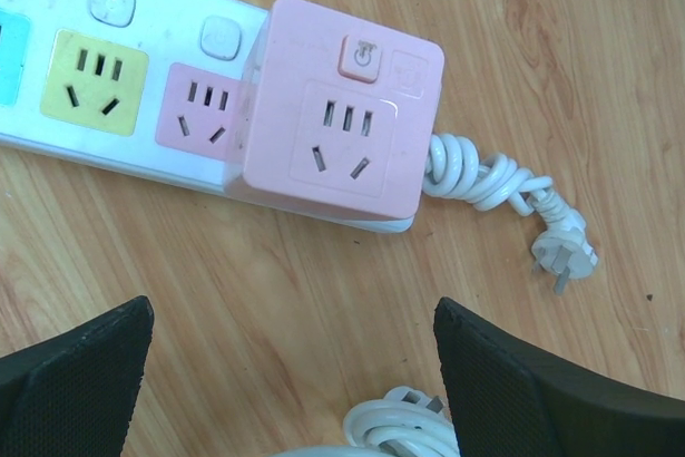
[request] If the white power strip seen at <185, 22> is towed to the right on screen, is it being pulled toward the pink plug seen at <340, 86>?
[A] no
[B] yes
[reply] B
[request] After trading the spots of the white power strip seen at <185, 22> and the pink plug seen at <340, 86>, which way would the white power strip seen at <185, 22> have moved in the picture, left or right?
[A] right
[B] left
[reply] A
